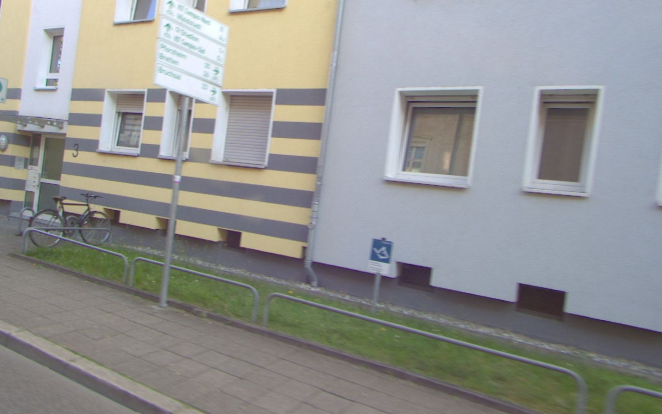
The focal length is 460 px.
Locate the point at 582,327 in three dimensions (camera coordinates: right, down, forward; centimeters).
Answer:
(317, 146, 590)

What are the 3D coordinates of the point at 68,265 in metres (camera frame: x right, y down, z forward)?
(-4.01, 0.86, 6.74)

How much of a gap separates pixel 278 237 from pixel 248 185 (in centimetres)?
113

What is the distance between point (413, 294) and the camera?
272 inches

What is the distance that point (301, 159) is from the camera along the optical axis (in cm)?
776

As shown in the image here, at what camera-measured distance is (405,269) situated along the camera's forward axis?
7.15 meters

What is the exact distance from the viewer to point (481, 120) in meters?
6.49

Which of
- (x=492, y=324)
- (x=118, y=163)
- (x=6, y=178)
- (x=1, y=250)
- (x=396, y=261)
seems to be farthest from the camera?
(x=6, y=178)

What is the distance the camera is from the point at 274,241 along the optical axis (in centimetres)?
789

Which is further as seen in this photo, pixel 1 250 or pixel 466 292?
pixel 1 250

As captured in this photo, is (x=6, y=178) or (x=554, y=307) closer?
(x=554, y=307)

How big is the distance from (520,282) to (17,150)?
39.6 feet

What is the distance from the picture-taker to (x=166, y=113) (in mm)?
9177

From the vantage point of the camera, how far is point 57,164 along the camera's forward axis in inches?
439

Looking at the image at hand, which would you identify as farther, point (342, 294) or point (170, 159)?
point (170, 159)

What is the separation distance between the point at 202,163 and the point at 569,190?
615cm

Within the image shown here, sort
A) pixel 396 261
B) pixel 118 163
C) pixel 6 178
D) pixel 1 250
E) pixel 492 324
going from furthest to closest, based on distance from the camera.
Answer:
pixel 6 178 > pixel 118 163 > pixel 1 250 > pixel 396 261 > pixel 492 324

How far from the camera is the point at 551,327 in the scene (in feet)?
19.8

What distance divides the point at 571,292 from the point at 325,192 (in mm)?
3746

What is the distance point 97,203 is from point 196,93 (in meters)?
5.68

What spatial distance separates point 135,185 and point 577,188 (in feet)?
26.2

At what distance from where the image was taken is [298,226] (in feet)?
25.1

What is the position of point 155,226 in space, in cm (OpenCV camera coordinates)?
(-360, 39, 912)
